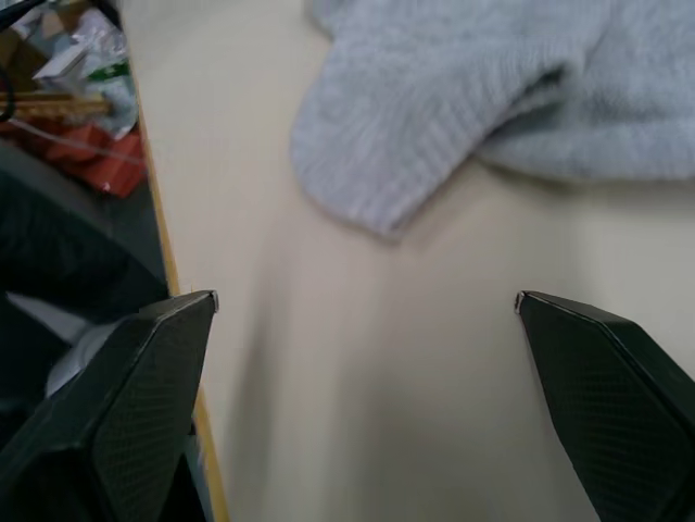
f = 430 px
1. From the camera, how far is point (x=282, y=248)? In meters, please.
0.147 m
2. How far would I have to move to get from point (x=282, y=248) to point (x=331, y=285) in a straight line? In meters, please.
0.027 m
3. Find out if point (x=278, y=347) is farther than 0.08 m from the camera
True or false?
true
